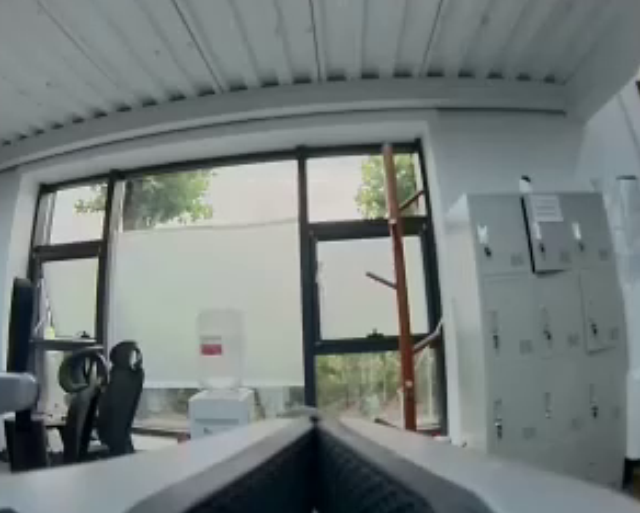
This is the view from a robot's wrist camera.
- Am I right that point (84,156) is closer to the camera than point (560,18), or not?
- no
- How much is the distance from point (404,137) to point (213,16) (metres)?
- approx. 1.61 meters
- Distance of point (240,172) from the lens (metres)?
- approx. 2.59 meters
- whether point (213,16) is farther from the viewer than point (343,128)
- no
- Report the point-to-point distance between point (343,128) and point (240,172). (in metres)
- approx. 0.90 meters
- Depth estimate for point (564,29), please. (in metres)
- approx. 1.65 meters
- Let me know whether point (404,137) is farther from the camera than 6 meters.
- no
